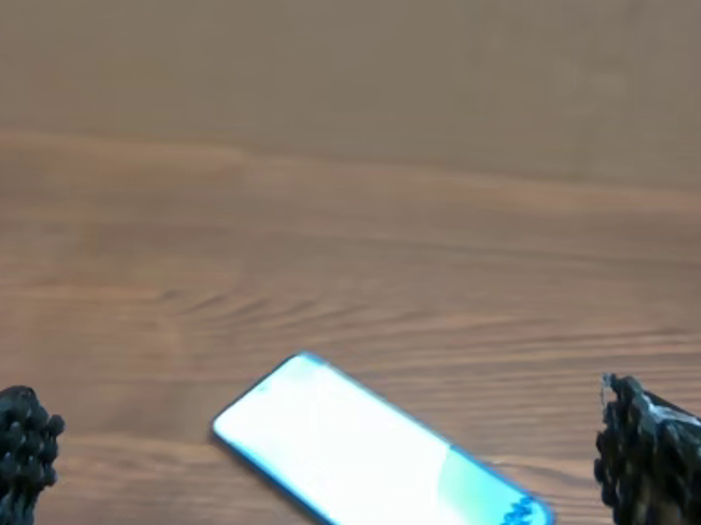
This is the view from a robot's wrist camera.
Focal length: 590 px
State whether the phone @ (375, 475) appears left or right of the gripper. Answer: right
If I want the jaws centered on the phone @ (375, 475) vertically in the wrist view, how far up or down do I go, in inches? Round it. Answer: down: 7 inches
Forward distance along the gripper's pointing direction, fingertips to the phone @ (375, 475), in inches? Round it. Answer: about 5 inches
